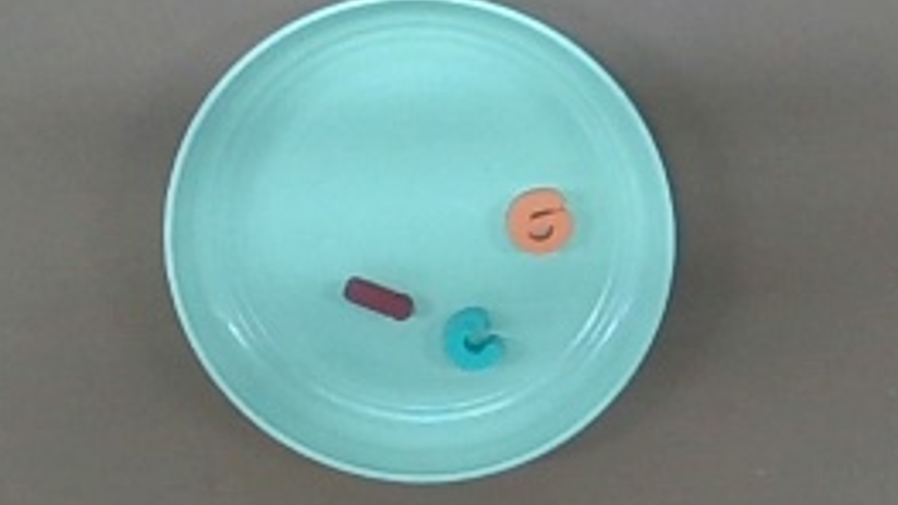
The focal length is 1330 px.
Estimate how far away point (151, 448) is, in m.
0.56
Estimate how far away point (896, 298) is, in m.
0.54
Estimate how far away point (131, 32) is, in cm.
52.6
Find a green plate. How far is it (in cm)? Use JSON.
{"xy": [367, 145], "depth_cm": 52.7}
